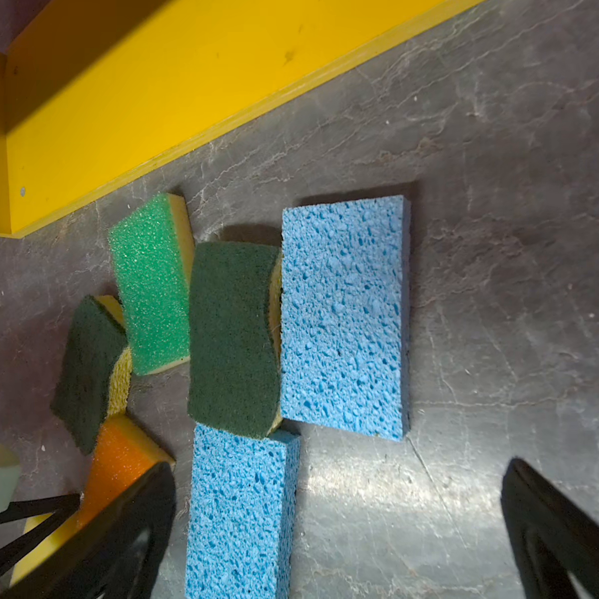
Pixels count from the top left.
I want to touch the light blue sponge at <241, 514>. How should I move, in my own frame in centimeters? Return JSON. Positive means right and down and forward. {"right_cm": -5.7, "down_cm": 12.8, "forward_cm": 7.0}
